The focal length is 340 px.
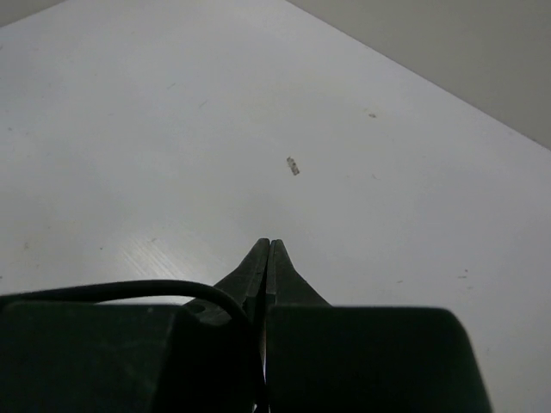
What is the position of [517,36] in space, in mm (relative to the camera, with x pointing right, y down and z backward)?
(328, -234, -467)

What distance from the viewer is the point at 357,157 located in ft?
1.615

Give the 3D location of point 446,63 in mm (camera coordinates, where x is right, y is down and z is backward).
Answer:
(270, -233, -554)

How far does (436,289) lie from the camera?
402 mm

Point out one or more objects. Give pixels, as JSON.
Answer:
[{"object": "thin black cord", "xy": [130, 286]}]

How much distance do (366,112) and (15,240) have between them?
0.505 metres

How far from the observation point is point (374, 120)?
1.746 feet

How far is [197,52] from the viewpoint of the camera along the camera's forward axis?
0.576m

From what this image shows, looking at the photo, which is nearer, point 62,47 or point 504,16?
point 504,16

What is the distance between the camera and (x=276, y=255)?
122 millimetres

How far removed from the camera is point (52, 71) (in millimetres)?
525

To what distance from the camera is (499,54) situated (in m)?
0.495

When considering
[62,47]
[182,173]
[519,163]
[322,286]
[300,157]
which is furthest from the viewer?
[62,47]

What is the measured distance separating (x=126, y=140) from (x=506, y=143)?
580mm

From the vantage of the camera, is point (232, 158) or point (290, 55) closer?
point (232, 158)

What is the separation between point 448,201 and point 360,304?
202 millimetres

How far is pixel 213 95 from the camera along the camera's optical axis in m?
0.529

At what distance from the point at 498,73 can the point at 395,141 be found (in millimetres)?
191
